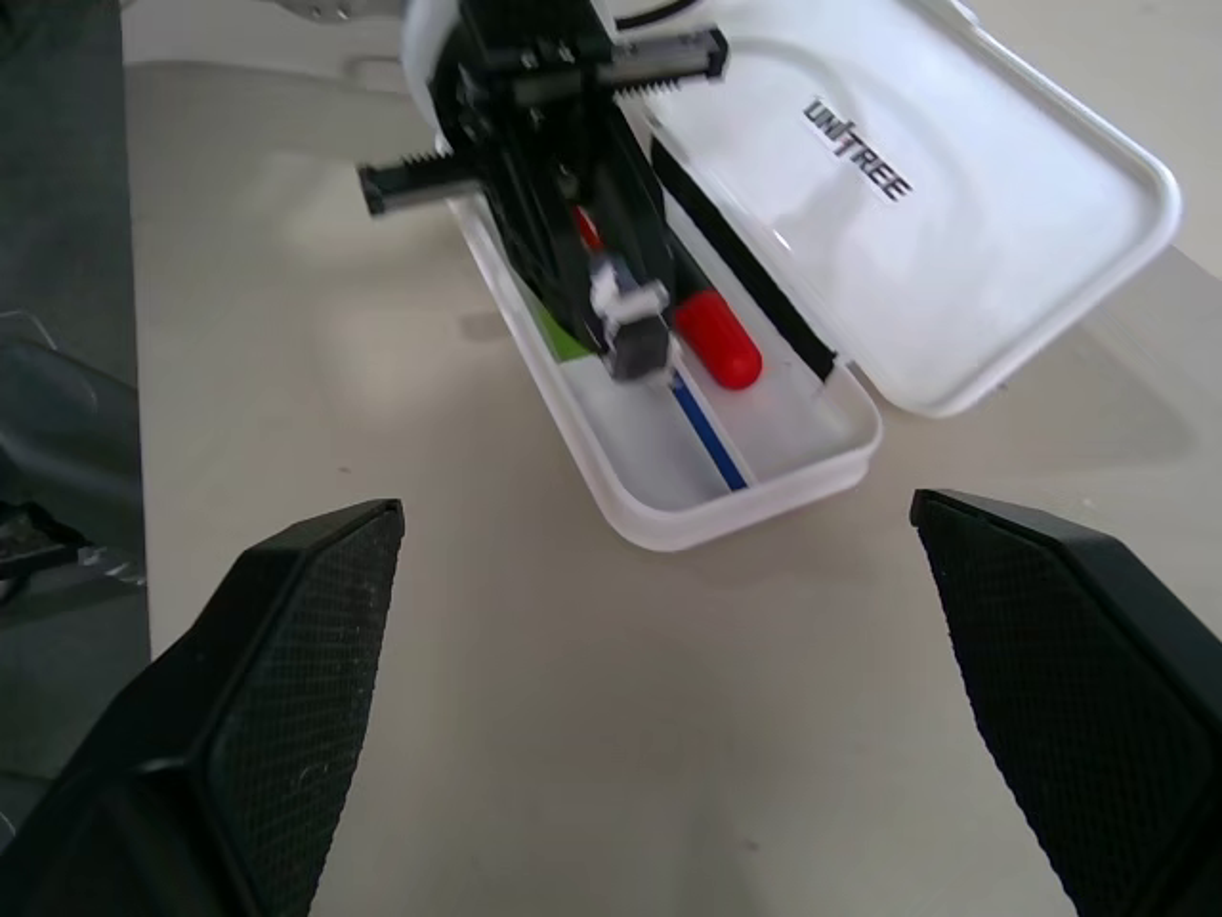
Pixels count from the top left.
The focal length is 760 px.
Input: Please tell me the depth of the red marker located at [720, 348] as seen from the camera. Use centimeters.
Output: 24.5 centimeters
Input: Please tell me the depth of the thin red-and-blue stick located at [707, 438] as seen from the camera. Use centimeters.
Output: 23.0 centimeters
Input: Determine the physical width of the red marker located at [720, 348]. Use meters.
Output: 0.018 meters
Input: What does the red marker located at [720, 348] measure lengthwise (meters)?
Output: 0.036 meters
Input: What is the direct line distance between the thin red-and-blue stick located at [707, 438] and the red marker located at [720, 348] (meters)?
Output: 0.034 meters
